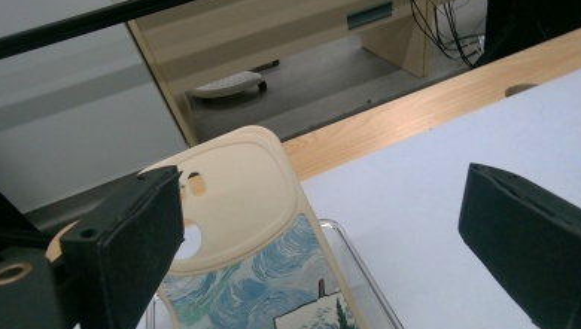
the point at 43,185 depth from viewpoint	126.4 cm
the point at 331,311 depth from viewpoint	14.8 cm
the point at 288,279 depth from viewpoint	15.0 cm
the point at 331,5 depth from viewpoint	128.6 cm
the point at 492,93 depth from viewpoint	38.6 cm
